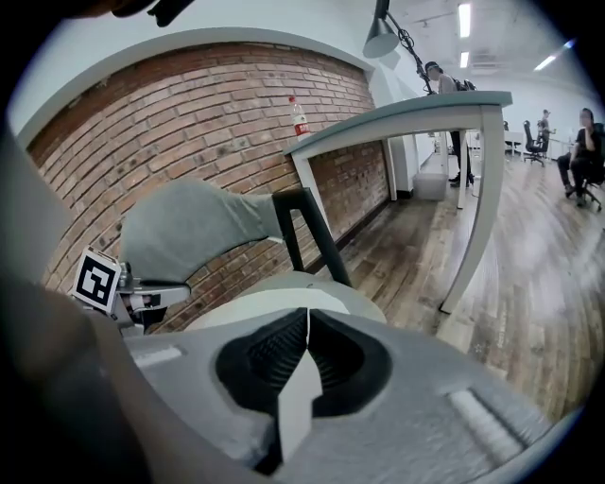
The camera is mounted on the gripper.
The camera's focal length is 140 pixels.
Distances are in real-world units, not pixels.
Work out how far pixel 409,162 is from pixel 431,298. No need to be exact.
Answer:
roughly 142 cm
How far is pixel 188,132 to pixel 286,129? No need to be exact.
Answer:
roughly 46 cm
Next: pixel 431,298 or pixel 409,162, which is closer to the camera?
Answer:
pixel 431,298
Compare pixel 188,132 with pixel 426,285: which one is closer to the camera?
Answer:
pixel 188,132
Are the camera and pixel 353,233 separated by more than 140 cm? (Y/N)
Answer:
N
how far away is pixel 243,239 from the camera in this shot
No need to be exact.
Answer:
roughly 39 cm
